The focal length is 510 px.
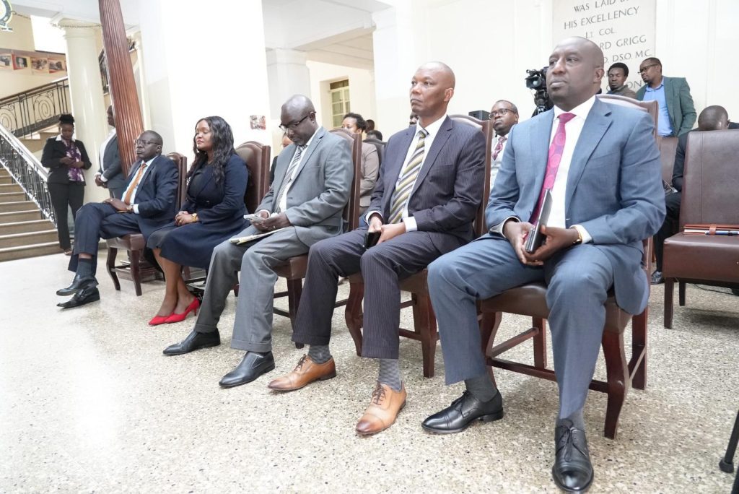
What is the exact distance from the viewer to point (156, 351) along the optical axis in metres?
2.51

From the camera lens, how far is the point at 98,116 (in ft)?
21.8

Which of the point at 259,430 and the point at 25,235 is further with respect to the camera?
the point at 25,235

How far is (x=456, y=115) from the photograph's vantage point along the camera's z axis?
2.14 meters

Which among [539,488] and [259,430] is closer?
[539,488]

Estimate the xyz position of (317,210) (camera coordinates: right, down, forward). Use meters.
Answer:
(-0.23, -0.16, 2.30)

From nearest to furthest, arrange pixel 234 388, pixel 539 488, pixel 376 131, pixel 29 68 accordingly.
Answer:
pixel 539 488, pixel 234 388, pixel 376 131, pixel 29 68

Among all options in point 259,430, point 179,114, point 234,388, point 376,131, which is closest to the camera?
point 259,430

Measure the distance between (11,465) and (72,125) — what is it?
5.65m

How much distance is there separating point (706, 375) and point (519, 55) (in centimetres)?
524

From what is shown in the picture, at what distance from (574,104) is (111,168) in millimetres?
4360

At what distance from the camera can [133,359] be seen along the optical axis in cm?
241

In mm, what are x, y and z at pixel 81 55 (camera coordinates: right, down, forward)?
(-3678, -2451, 6547)

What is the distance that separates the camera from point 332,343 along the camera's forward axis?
2.49 m

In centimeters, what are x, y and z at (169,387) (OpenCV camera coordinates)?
(-81, 57, 206)

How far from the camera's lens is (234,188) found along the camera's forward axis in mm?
2822

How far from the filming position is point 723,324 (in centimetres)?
247

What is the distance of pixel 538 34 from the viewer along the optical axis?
20.0 ft

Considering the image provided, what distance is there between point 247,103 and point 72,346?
9.38 ft

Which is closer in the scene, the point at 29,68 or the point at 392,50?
the point at 392,50

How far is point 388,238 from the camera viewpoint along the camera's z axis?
1905mm

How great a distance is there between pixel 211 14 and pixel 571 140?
3.97m

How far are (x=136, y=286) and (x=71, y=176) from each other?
3175mm
